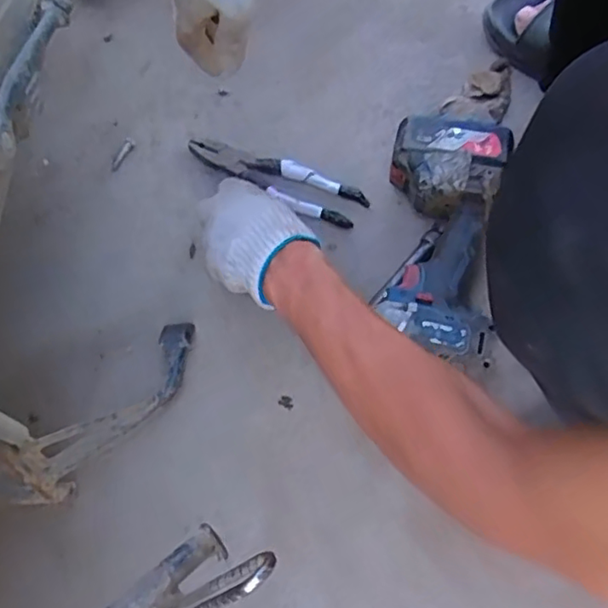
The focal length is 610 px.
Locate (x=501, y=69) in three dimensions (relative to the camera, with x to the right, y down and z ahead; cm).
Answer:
(22.2, -26.4, 68.3)

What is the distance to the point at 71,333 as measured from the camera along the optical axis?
23.94 inches

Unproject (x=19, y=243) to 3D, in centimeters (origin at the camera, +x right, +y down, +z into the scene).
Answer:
(-29.5, -6.2, 63.0)

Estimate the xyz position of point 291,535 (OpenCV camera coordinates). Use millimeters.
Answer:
(-11, 210, 551)

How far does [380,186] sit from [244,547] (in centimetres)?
38.0

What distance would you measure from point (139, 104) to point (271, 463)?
1.403 feet

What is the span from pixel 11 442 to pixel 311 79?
0.497 m

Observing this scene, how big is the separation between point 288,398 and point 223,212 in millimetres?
188

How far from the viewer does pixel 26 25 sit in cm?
45.0

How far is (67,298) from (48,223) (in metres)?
0.088

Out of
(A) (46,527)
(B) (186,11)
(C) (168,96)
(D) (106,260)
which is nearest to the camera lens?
(B) (186,11)

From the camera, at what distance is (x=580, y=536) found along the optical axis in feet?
0.919

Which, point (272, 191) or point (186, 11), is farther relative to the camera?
point (272, 191)

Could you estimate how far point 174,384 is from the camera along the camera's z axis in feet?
1.867

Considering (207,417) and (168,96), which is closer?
(207,417)

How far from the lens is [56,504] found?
0.551 metres

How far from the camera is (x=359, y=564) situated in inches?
21.45

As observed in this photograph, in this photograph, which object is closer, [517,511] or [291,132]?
[517,511]

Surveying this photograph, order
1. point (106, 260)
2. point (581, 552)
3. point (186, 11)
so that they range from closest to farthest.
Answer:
point (581, 552) → point (186, 11) → point (106, 260)

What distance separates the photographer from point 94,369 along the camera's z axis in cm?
59.6

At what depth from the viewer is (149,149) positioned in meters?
0.678

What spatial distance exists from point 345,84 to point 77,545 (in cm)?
55.8

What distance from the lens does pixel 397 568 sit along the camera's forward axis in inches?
21.37
